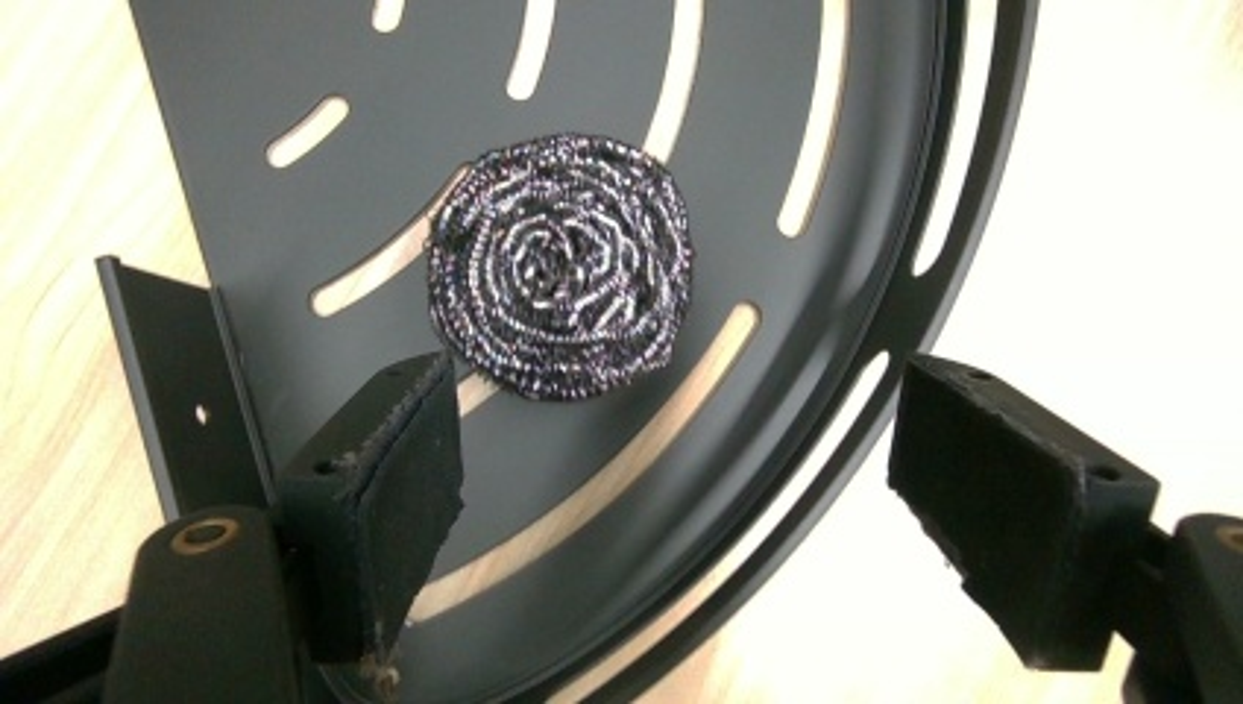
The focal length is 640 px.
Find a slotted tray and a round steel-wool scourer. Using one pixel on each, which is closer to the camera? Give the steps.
Slotted tray: pixel (247, 60), depth ≈ 16.8 cm
Round steel-wool scourer: pixel (558, 242), depth ≈ 12.6 cm
Comparison: 12.6 < 16.8
Closer to the camera: round steel-wool scourer
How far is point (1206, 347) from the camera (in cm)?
17.1
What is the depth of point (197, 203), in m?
0.165
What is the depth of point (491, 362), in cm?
13.1
